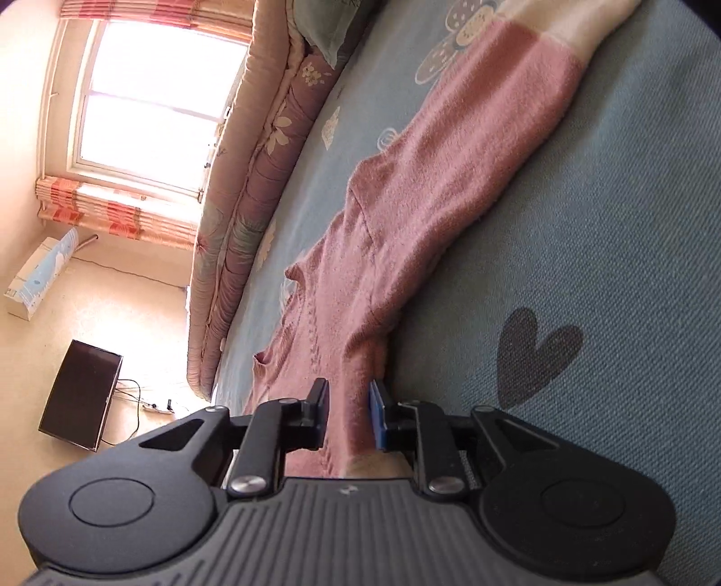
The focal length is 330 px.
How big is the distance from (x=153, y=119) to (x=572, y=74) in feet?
9.54

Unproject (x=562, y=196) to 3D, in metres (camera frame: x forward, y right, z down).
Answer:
(0.101, 0.079, -0.042)

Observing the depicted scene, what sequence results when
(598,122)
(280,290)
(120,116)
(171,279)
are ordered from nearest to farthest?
(598,122)
(280,290)
(120,116)
(171,279)

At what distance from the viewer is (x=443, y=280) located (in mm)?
163

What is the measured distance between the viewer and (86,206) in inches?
84.84

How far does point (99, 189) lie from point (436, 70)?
3.03 m

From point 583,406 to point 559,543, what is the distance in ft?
0.20

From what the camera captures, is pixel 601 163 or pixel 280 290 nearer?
pixel 601 163

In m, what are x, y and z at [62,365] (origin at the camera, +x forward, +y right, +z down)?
(1.602, -1.909, 0.373)

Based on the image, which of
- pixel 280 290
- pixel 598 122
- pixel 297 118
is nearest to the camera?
pixel 598 122

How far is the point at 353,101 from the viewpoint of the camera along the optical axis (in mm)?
429

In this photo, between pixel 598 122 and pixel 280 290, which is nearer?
pixel 598 122

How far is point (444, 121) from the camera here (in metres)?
0.18

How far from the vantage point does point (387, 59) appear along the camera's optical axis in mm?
340

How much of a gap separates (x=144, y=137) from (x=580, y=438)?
3043 mm

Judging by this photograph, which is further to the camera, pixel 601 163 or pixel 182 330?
pixel 182 330

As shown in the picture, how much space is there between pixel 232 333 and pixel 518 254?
1094 mm

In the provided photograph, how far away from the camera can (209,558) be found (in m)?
0.04

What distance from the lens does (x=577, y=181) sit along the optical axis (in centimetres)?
9.5

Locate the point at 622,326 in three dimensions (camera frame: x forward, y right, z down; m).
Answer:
(0.074, 0.081, 0.005)

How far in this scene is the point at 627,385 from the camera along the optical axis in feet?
0.23

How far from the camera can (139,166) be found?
2.28 metres

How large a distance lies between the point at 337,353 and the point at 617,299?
0.616 feet
